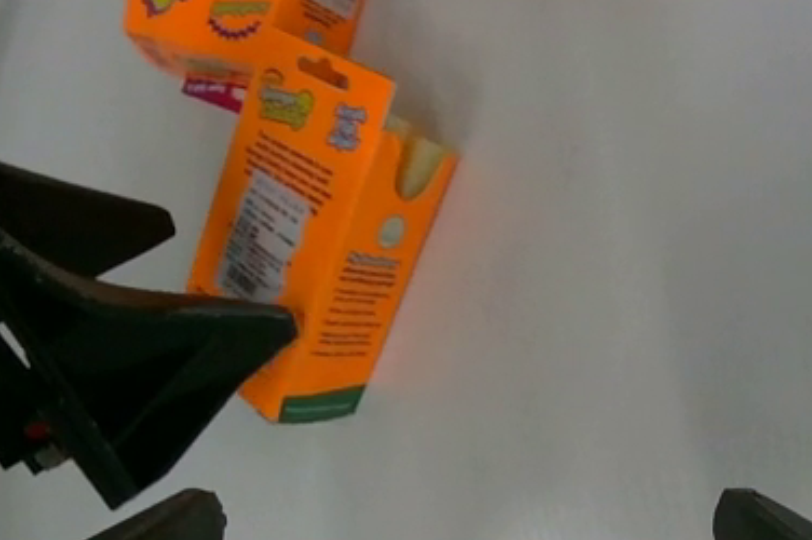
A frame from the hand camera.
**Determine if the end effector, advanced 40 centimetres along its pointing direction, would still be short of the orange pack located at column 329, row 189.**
No.

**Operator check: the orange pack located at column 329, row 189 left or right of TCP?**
left

